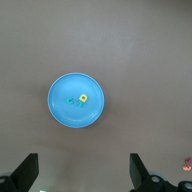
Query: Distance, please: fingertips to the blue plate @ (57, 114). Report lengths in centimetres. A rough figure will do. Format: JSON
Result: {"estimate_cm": 42}
